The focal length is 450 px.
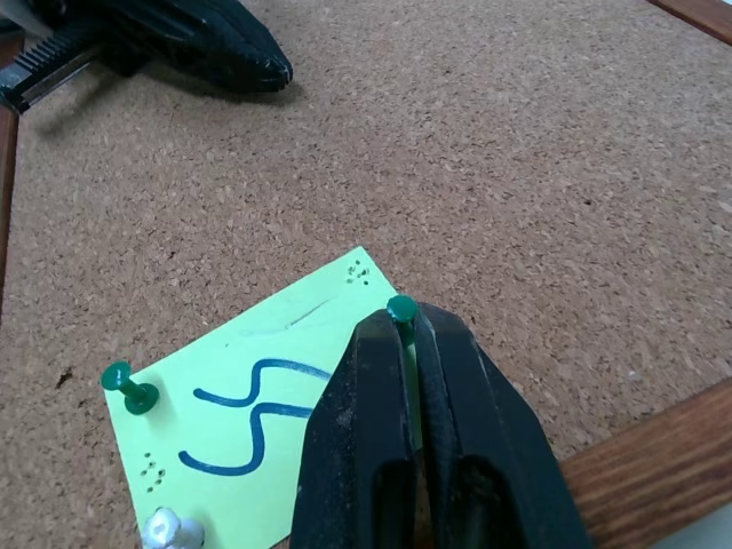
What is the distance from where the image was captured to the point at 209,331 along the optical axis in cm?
11.7

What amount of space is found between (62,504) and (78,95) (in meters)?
0.161

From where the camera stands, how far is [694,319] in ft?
0.356

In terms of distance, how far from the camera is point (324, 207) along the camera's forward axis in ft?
0.449

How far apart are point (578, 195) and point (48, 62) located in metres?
0.187

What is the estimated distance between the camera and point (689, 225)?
123mm

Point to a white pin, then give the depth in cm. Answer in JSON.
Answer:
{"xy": [170, 528], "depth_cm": 8.0}

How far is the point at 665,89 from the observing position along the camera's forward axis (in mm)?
155

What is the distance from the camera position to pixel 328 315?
116 millimetres

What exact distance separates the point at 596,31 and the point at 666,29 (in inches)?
1.02

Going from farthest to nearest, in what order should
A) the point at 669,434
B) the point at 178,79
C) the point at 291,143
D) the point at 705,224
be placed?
the point at 178,79, the point at 291,143, the point at 705,224, the point at 669,434

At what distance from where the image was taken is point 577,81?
0.527 feet

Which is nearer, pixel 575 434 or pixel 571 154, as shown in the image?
pixel 575 434

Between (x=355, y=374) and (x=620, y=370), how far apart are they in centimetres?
6.8

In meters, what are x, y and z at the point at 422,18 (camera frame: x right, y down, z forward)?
(0.027, -0.110, 0.192)

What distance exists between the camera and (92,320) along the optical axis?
0.122 metres

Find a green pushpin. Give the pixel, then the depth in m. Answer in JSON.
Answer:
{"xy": [399, 307], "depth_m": 0.100}

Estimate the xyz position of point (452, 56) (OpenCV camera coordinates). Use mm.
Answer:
(36, -85, 175)

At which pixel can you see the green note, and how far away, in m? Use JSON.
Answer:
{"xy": [245, 418], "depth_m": 0.103}

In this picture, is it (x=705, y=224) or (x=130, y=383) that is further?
(x=705, y=224)
